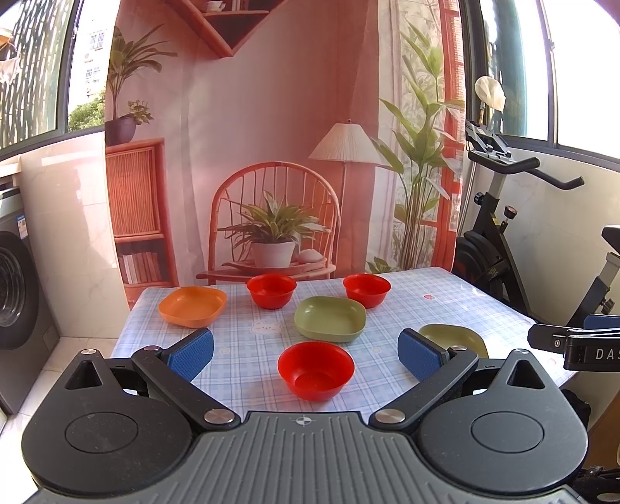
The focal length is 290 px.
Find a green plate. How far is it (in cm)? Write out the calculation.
Location: (321, 317)
Edges: (294, 315), (365, 323)
Size in pixels = sqrt((365 - 294)^2 + (323 - 315)^2) = 71 px
Physical size: about 14.6 cm
Depth = focal length * physical size / size in pixels = 290 * 14.6 / 71 = 59.6 cm
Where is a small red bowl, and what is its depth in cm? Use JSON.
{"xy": [267, 298], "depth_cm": 62.2}
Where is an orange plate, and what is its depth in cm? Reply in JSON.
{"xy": [194, 307], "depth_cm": 63.6}
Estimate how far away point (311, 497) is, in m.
0.037
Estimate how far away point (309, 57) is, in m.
0.700
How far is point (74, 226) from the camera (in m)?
0.994
